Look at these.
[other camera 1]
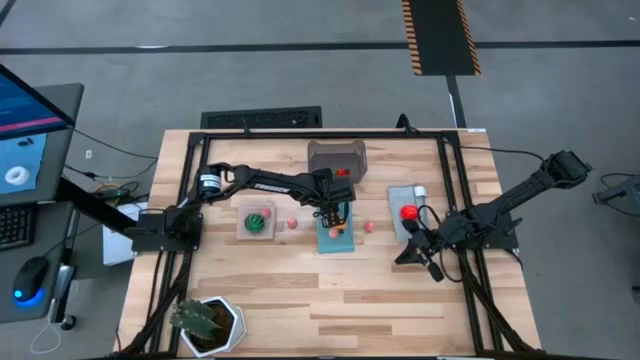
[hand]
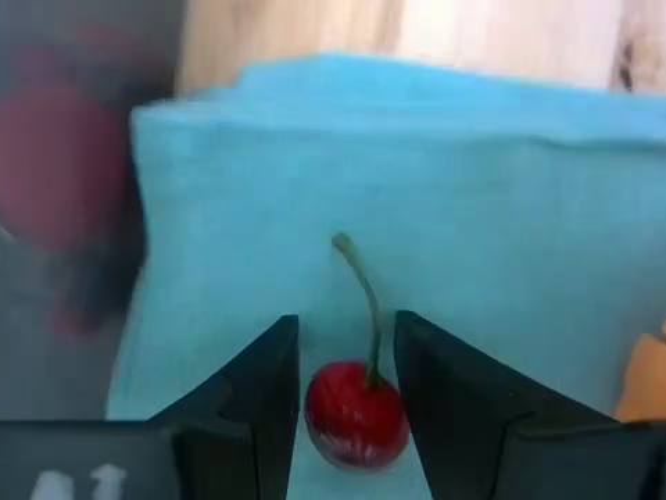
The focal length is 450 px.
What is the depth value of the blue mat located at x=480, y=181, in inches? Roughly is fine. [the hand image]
4 inches

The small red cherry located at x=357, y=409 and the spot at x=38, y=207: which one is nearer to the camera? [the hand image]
the small red cherry located at x=357, y=409

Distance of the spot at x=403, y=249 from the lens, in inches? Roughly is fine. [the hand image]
4 inches

